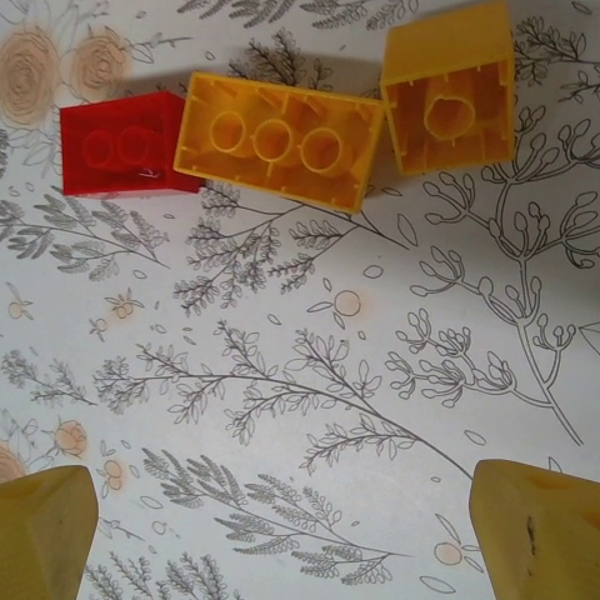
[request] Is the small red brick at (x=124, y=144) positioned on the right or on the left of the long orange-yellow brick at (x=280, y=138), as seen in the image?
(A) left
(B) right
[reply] A
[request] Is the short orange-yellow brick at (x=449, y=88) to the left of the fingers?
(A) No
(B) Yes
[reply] A
